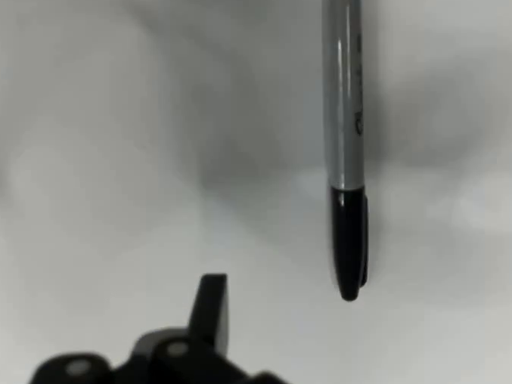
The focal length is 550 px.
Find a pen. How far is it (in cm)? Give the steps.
Position in the image: (352, 220)
Edges: (325, 130), (362, 128)
Size in pixels = √((362 - 325)² + (130 - 128)²) = 37 px
Physical size ≈ 1.3 cm
Distance from the camera = focal length · physical size / size in pixels = 550 · 1.3 / 37 = 19.3 cm
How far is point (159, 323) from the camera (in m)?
0.242
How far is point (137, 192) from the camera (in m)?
0.215
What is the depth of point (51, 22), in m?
0.189
